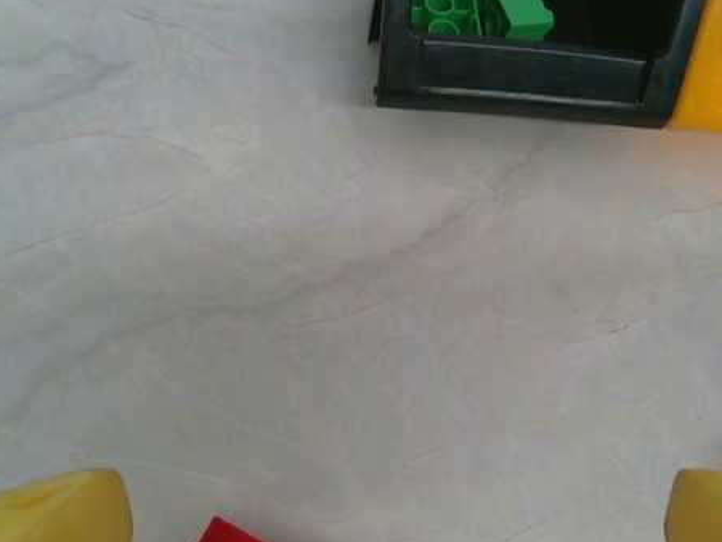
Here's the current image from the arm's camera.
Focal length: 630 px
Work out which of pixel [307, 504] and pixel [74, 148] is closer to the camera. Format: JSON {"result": "pixel [307, 504]"}
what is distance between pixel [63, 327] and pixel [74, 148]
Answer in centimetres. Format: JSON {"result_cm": 7}
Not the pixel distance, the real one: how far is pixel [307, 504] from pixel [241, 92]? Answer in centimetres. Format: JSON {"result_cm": 17}
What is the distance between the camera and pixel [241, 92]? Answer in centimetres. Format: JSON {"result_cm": 27}
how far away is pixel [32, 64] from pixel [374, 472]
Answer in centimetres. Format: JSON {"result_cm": 21}
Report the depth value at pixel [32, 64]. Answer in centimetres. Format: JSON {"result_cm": 26}
